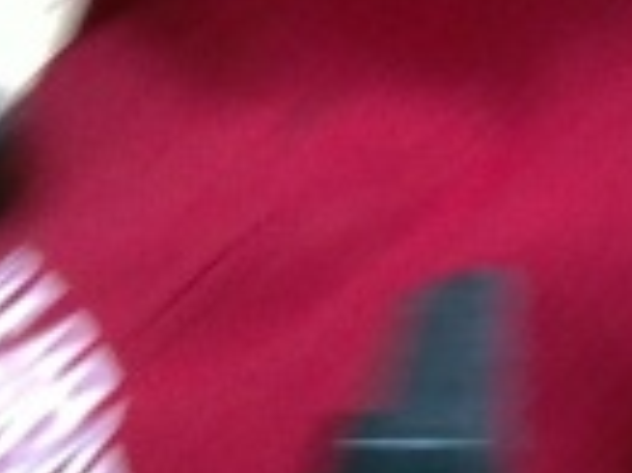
Query: The spot at pixel column 103, row 118 — depth in centimetres? No need to be exact.
Result: 22
Query: Is the spot at pixel column 171, row 369 more distant from the camera than 30cm?
Result: no
Query: How far from the camera would you say the spot at pixel column 156, row 166 is in centimetres? No need to be exact.
Result: 20
Query: Could you check if the spot at pixel column 354, row 267 is closer to the camera than 8cm?
Result: no
Query: Is the spot at pixel column 176, row 147 set back farther from the camera than the spot at pixel column 209, row 354?
Result: yes
